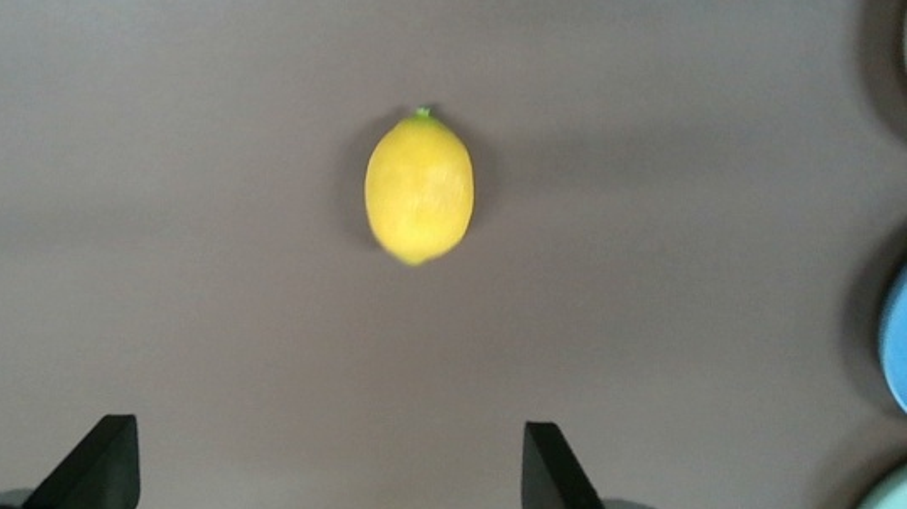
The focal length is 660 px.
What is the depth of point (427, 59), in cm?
38.5
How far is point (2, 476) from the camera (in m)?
0.485
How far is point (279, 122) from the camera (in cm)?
39.7
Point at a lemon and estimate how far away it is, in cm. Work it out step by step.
Location: (418, 182)
Edge pixels: (375, 236), (464, 146)
Apparent size = sqrt((464 - 375)^2 + (236 - 146)^2) = 127 px
Real size ≈ 7.3 cm
Distance from the camera = focal length * real size / apparent size = 660 * 7.3 / 127 = 37.9 cm
